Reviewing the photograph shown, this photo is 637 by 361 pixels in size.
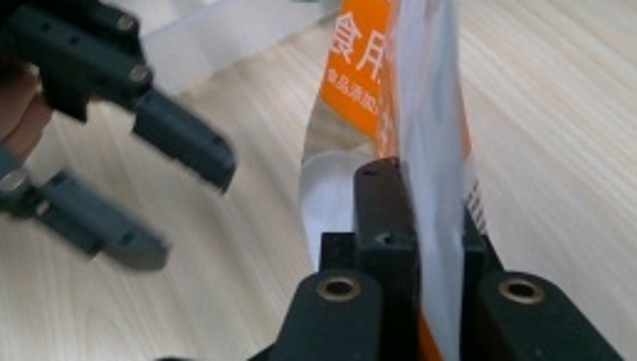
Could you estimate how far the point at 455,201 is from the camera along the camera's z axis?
0.243ft

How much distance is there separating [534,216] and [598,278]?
0.122 ft

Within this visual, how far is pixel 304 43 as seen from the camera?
1.093ft

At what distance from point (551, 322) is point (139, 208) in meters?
0.249

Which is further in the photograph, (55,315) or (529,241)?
(55,315)

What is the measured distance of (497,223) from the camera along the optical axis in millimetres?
241

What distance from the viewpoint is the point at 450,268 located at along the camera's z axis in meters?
0.073

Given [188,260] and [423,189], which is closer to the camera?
[423,189]

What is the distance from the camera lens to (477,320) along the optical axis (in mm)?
70

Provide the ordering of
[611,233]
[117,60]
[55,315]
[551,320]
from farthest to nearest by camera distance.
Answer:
[55,315], [611,233], [117,60], [551,320]

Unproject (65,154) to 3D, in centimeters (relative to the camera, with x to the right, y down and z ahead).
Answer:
(-14.4, -1.5, 31.2)

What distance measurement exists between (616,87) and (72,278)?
0.290 metres

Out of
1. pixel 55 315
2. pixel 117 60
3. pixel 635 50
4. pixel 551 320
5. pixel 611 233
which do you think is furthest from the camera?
pixel 635 50

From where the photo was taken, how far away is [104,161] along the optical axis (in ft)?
0.997

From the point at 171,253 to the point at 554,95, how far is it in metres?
0.212

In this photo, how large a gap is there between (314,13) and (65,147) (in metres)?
0.167

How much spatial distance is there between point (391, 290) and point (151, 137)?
137 mm

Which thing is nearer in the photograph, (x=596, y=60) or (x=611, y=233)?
(x=611, y=233)

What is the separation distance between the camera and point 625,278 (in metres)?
0.216

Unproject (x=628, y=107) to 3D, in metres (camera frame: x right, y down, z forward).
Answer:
(0.158, -0.037, 0.264)

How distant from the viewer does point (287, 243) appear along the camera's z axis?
0.255m

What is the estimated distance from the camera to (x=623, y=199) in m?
0.236

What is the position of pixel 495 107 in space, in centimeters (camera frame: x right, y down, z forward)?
(9.4, -3.9, 27.9)
